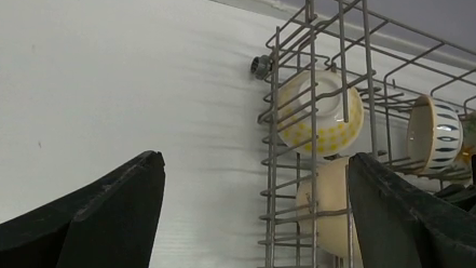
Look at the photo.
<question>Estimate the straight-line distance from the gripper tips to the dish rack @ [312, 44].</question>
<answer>roughly 34.3 cm</answer>
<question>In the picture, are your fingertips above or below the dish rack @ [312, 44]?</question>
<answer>below</answer>
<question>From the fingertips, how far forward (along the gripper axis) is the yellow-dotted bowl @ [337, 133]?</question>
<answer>roughly 22.9 cm</answer>
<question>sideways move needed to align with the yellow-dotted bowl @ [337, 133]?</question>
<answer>right by 8.5 cm</answer>
